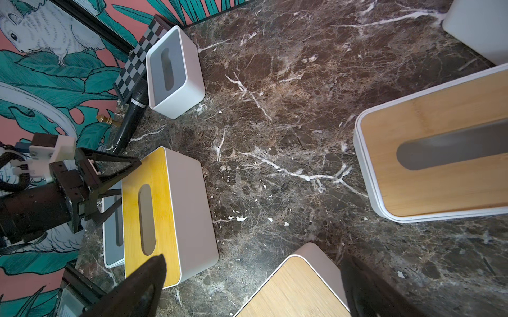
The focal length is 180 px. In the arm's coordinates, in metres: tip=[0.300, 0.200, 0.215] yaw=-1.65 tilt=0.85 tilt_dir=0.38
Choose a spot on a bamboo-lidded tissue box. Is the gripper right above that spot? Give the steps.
Bamboo-lidded tissue box: pixel (168, 227)
Where the gripper would land: (312, 234)
Error right in the picture ≈ -0.196 m
Error up in the picture ≈ 0.007 m
Picture right, in the arm's axes = (cos(yaw), sin(yaw)) = (cos(-1.65), sin(-1.65)) = (-0.079, -0.997)
Picture up, in the arm's axes = (-sin(yaw), cos(yaw)) = (0.997, -0.079)
Move = error right * picture right + error up * picture up = -0.196 * (-0.079, -0.997) + 0.007 * (0.997, -0.079) = (0.022, 0.195) m
New position = tip + move = (0.300, 0.200) + (0.022, 0.195) = (0.322, 0.395) m
Distance to move = sqrt(0.022^2 + 0.195^2) = 0.196 m
Lined up (within 0.02 m)? 0.196 >= 0.02, so no
